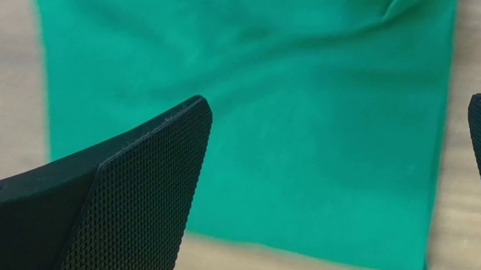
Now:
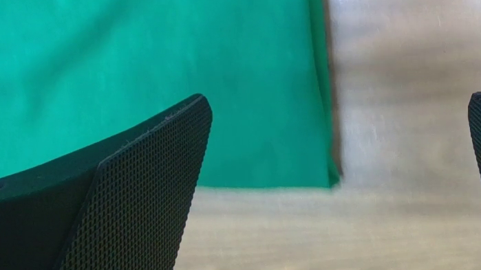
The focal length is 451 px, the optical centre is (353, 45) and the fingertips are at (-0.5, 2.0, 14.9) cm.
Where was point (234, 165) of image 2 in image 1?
[344, 248]
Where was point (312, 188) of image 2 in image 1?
out of view
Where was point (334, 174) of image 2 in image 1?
[426, 268]
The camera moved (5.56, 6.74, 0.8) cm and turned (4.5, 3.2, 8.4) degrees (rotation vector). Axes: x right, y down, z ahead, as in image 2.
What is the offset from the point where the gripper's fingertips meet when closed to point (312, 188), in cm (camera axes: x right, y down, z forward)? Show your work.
In image 1: out of view, so can't triangulate
Depth ≈ 23.7 cm
Right of the camera = (x - centre x) * depth / focal length = (312 - 353) * 23.7 / 451 = -2.2 cm
Down from the camera = (y - centre y) * depth / focal length = (188 - 45) * 23.7 / 451 = 7.5 cm
Offset = (right, down, depth) - fingertips = (-2.2, 7.5, 23.7) - (-0.5, 2.0, 14.9) = (-1.7, 5.5, 8.8) cm
Would the fingertips close on that exact spot? no
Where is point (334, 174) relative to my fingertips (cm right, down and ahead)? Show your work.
In image 1: (426, 268)
Lens distortion: small
Corrected for the turn = (426, 268) rotated by (-4.5, -3.2, -8.4) degrees = (438, 299)
Shift in y = 299 - 174 = 125 px
Pixels from centre = 299 - 45 = 254 px
Depth = (focal length * move down - pixels from centre * move ahead) / shift = (451 * 6.74 - 254 * 0.8) / 125 = (3039.74 - 203.2) / 125 = 2836.54 / 125 = 22.7 cm
Right of the camera = (x - centre x) * depth / focal length = (334 - 353) * 22.7 / 451 = -1.0 cm
Down from the camera = (y - centre y) * depth / focal length = (174 - 45) * 22.7 / 451 = 6.5 cm
Offset = (right, down, depth) - fingertips = (-1.0, 6.5, 22.7) - (-0.5, 2.0, 14.9) = (-0.5, 4.5, 7.8) cm
Would the fingertips close on that exact spot? no
